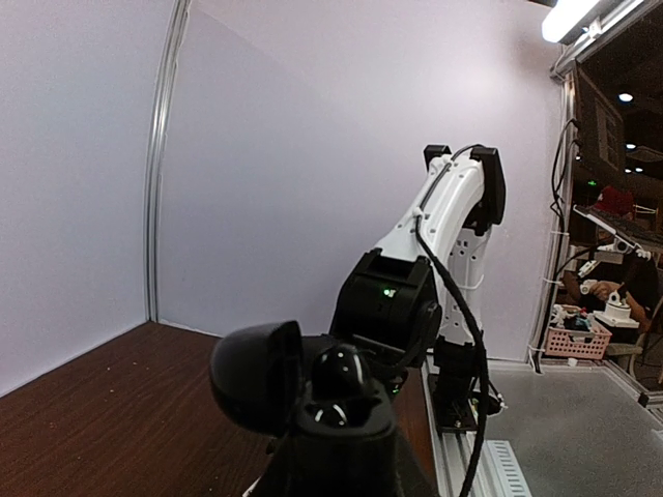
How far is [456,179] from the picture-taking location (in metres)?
0.354

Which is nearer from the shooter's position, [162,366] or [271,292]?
[162,366]

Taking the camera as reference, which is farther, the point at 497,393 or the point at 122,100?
the point at 122,100

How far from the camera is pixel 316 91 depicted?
0.757 meters

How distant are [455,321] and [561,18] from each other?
65.3cm

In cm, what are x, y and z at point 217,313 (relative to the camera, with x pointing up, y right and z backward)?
(-14.2, -32.5, -86.5)

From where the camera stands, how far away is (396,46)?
2.346 feet

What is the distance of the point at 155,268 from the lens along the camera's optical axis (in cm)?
87.2

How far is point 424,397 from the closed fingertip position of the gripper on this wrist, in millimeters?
580

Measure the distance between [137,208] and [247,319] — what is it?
0.412m

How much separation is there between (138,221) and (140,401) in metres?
0.505

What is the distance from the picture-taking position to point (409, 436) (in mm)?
490

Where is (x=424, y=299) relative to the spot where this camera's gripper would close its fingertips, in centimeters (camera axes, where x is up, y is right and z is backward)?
(2.1, 6.5, -17.8)

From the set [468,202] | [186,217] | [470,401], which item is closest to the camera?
[468,202]

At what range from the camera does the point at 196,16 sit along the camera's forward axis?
76.5cm

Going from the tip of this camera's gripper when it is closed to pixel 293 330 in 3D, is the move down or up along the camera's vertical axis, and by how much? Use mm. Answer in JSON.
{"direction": "up", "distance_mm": 36}

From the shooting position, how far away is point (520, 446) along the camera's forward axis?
44.9 cm

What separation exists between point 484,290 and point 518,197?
0.760 feet

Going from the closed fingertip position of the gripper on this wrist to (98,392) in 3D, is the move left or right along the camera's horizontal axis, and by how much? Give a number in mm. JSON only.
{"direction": "left", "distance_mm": 421}

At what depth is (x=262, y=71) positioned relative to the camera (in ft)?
2.516

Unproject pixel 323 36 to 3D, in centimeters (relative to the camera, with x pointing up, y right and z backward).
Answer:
(54.3, -4.3, -73.4)

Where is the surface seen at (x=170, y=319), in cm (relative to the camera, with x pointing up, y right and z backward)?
(-17.0, -48.0, -89.0)

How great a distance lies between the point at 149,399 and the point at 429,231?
51.6cm

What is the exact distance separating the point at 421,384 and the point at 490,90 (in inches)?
26.52

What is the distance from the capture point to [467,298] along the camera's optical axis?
1.597 feet

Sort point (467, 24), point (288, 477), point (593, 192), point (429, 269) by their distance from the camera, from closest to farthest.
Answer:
point (288, 477) → point (429, 269) → point (593, 192) → point (467, 24)

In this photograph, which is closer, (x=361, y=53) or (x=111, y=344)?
(x=111, y=344)
